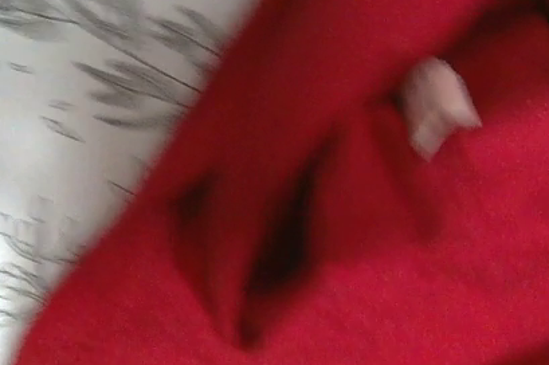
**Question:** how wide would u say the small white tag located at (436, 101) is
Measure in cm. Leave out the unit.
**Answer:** 1.7

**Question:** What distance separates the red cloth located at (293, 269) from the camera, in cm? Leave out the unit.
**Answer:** 14.6

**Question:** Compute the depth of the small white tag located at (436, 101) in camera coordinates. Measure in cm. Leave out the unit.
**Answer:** 13.0

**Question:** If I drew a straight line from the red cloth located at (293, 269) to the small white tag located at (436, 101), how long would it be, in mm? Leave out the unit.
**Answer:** 58

